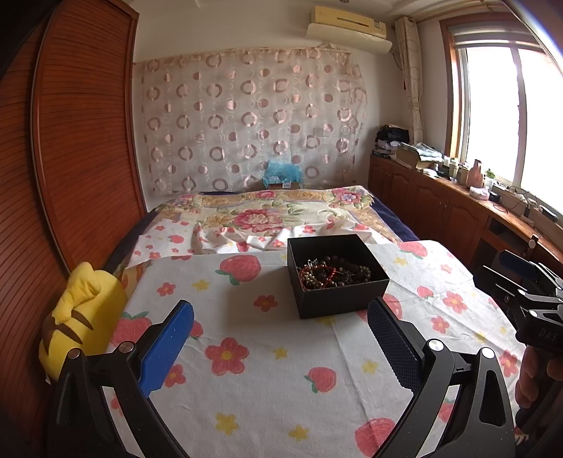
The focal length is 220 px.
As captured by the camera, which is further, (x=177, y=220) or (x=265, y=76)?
(x=265, y=76)

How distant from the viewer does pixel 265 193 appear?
57.37 inches

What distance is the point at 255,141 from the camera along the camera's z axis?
6.324 feet

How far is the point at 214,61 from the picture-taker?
1435 mm

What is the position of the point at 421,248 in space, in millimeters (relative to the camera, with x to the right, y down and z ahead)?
(328, 21, 430)

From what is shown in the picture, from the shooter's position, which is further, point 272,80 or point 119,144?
point 272,80

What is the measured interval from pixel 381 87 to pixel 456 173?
121.5 centimetres

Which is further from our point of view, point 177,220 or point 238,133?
point 238,133

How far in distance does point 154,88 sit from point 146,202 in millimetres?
1214

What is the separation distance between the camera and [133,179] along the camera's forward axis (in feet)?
3.348

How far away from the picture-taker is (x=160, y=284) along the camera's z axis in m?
0.340

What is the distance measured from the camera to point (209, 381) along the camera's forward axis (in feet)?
0.665

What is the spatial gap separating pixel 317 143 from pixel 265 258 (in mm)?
1909

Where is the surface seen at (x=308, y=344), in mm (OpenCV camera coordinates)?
(35, 134, 252)

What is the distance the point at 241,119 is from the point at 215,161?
18.86 inches

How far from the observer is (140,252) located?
73.6 centimetres

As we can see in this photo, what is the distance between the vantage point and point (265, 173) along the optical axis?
209.3 centimetres

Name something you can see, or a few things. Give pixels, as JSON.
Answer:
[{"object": "yellow plush cushion", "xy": [81, 317]}]
